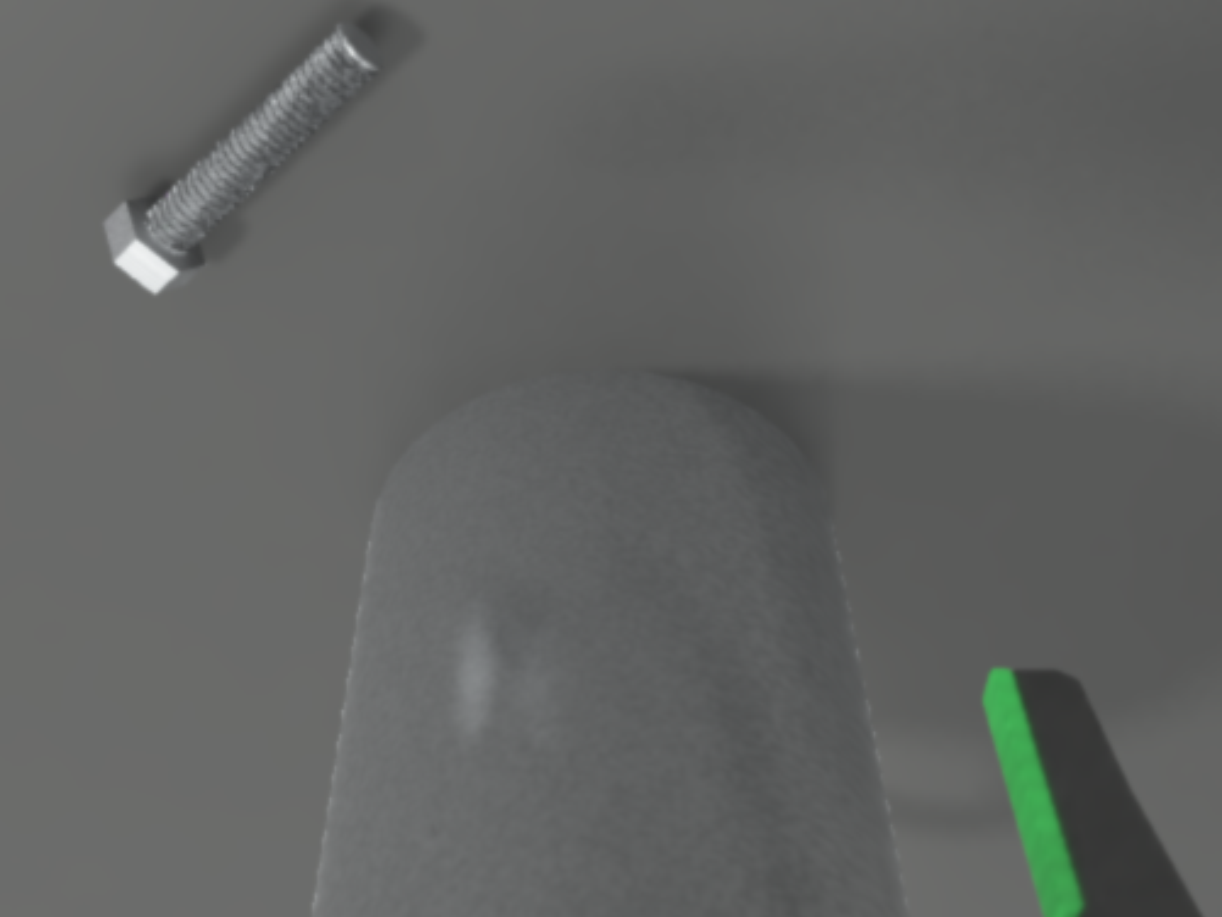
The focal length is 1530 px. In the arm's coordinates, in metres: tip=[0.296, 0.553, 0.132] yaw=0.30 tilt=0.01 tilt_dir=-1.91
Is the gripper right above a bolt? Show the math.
Bolt: at (237, 164)
Spot straight below the gripper: (489, 140)
Offset right in the image ≈ -0.033 m
Offset up in the image ≈ 0.001 m
Image right, in the arm's axes = (cos(yaw), sin(yaw)) = (cos(0.30), sin(0.30)) = (0.955, 0.296)
Image up, in the arm's axes = (-sin(yaw), cos(yaw)) = (-0.296, 0.955)
Move = offset right * image right + offset up * image up = -0.033 * (0.955, 0.296) + 0.001 * (-0.296, 0.955) = (-0.032, -0.009) m
Target = tip + move = (0.296, 0.553) + (-0.032, -0.009) = (0.264, 0.544) m
Length of the move = sqrt((-0.032)^2 + (-0.009)^2) = 0.033 m
Lined up (within 0.02 m)? 0.033 >= 0.02, so no
